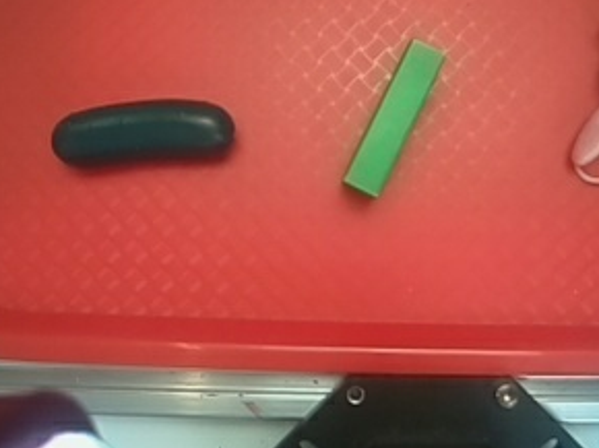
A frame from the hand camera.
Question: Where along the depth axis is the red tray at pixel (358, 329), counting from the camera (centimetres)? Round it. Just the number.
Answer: 27

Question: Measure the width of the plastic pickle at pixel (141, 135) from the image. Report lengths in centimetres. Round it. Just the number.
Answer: 2

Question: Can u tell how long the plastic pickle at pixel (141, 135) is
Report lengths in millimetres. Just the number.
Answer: 69

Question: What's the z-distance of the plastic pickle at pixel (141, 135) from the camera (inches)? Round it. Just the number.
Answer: 10

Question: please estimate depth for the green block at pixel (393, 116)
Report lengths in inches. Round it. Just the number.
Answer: 10

